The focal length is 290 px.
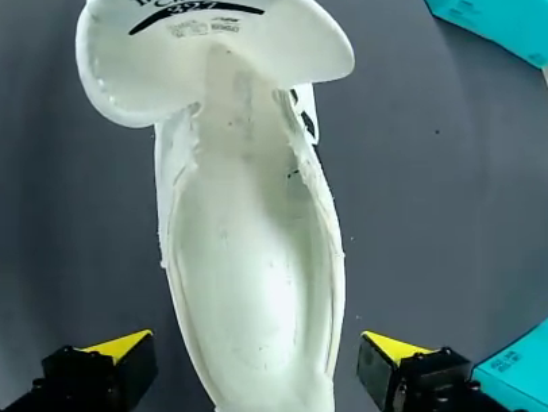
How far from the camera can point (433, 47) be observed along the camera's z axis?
24.6 centimetres

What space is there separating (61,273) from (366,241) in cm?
24.5

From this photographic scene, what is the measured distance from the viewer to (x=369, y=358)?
0.300 feet

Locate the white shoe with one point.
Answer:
(251, 241)

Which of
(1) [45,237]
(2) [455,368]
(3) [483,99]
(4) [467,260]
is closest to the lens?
(2) [455,368]

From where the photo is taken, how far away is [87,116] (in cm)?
18.6

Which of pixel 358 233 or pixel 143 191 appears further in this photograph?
pixel 358 233

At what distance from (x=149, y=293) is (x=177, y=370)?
0.065 meters

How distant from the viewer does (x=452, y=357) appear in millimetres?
63

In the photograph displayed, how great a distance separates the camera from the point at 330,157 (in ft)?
0.701

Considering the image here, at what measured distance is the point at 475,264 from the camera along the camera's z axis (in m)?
0.232

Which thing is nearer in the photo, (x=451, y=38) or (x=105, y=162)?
(x=105, y=162)

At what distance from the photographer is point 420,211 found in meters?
0.224

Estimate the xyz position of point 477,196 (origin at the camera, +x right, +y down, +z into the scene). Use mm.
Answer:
(209, -15, 238)

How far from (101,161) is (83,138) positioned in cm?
2.9

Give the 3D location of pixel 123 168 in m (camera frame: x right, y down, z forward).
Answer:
(-0.111, -0.030, 0.188)

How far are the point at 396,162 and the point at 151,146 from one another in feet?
0.640

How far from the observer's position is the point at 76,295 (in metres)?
0.174
